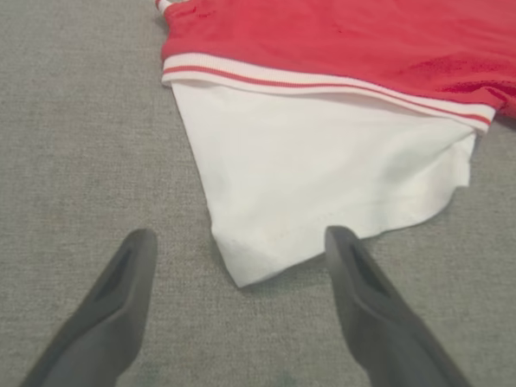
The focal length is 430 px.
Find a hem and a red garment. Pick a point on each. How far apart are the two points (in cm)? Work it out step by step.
Hem: pixel (189, 67), depth ≈ 20.8 cm
Red garment: pixel (458, 33), depth ≈ 26.1 cm
Gap in the image plane ≈ 16.5 cm
Depth gap = 26.1 - 20.8 = 5.3 cm
Distance = √(gap in the image plane² + depth gap²) = √(16.5² + 5.3²) = 17.3 cm
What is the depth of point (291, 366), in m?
0.14
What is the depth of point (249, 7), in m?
0.26
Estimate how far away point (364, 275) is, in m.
0.09
